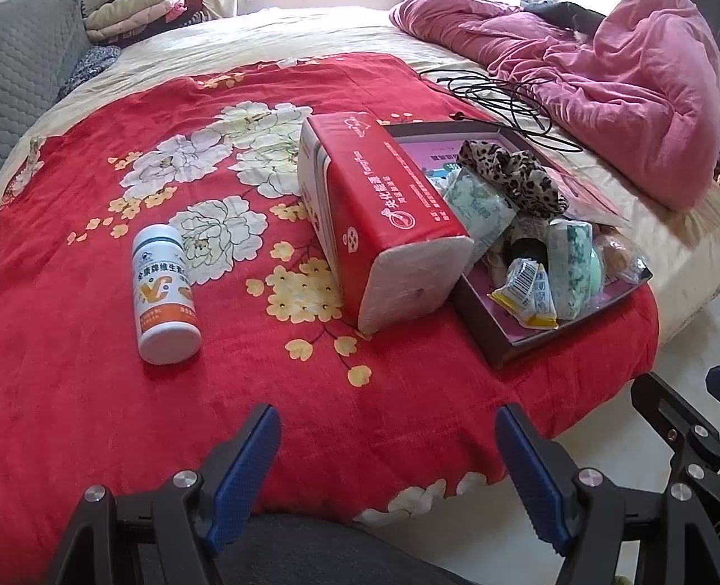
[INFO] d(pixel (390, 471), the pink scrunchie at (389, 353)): Not in this picture.
[INFO] camera-to-pixel (416, 380) distance: 22.5cm.
[INFO] dark shallow box pixel: (510, 352)
[INFO] red tissue pack position in the image: (389, 216)
[INFO] white pill bottle position in the image: (162, 295)
[INFO] real distance pixel (579, 446) to the leopard-print scrunchie at (512, 180): 75.6cm.
